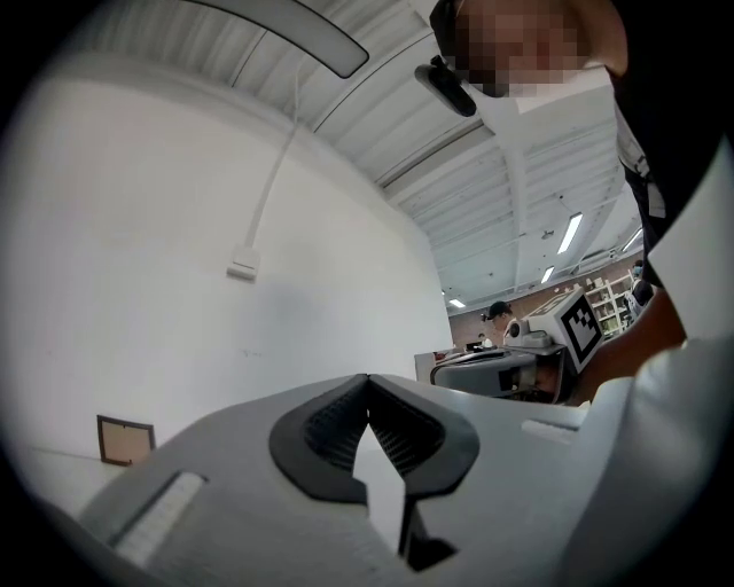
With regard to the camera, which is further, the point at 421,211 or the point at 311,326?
the point at 421,211

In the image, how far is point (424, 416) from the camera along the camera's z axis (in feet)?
0.20

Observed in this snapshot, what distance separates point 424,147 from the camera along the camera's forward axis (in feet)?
4.29

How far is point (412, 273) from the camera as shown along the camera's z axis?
1.56 m

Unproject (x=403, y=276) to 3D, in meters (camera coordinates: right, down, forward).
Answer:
(0.285, -0.114, 1.387)

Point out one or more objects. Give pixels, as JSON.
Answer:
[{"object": "shared white wall", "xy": [172, 263]}]

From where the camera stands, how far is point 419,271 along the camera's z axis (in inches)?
67.60

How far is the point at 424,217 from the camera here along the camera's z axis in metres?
2.23

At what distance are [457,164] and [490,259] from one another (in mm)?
2773

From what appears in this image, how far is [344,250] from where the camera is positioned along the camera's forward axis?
934mm

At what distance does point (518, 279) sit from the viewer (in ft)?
13.16

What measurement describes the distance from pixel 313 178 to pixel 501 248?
3.59m

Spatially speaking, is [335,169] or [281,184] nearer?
[281,184]

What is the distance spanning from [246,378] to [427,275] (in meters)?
1.82

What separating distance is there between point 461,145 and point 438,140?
0.21 m

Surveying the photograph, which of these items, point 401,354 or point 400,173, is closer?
point 401,354

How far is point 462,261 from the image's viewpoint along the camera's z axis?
132.64 inches

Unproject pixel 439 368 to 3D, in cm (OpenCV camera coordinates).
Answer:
(7.5, 8.2, 16.4)
